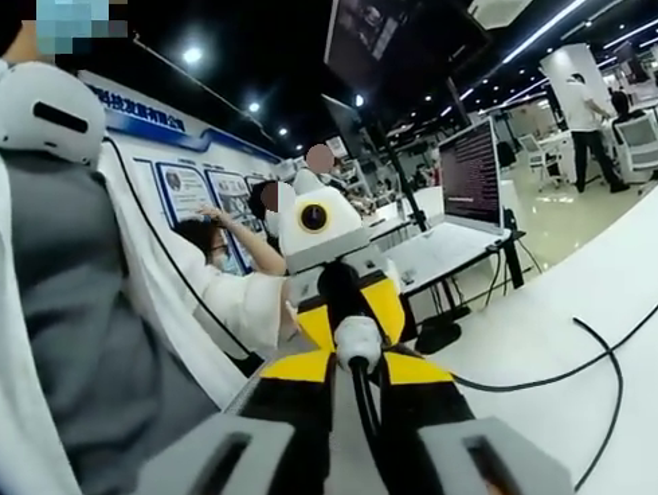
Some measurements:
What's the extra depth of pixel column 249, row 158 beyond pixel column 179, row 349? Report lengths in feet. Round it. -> 12
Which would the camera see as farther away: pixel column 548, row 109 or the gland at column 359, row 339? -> pixel column 548, row 109
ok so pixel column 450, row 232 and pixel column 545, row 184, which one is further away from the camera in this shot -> pixel column 545, row 184
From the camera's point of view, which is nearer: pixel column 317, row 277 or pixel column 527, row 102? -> pixel column 317, row 277
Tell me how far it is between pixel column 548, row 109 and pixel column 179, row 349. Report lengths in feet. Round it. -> 20
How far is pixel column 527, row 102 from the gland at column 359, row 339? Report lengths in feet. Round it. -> 20
